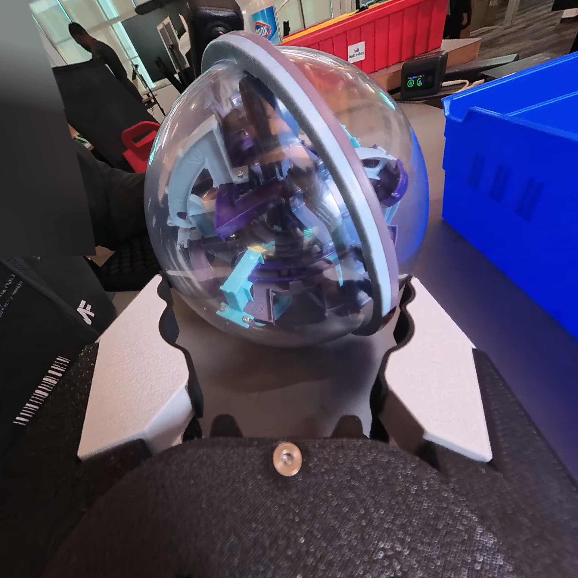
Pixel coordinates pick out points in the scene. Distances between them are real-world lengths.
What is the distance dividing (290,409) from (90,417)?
0.403 ft

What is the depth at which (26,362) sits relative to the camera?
0.195 metres

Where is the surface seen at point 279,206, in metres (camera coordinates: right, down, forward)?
(-0.004, -0.033, 0.097)

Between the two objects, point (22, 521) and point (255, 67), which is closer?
point (22, 521)

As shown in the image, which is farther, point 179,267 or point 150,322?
point 179,267

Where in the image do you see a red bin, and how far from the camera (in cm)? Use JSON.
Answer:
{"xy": [375, 40], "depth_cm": 55.3}

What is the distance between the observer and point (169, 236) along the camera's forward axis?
0.115m

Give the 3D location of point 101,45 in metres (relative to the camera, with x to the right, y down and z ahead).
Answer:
(-2.782, -3.628, 3.606)

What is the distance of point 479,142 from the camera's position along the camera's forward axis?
16.2 cm

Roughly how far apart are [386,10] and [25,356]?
0.834 m

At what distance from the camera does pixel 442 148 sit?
338mm

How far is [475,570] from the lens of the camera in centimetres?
3.7

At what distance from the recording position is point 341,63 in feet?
0.351

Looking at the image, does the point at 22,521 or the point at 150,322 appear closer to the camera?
the point at 22,521

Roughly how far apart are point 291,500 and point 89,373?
6.6cm

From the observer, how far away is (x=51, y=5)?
4.545 meters

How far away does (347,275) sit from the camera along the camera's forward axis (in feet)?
0.322

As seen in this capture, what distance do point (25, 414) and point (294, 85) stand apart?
28.5 cm
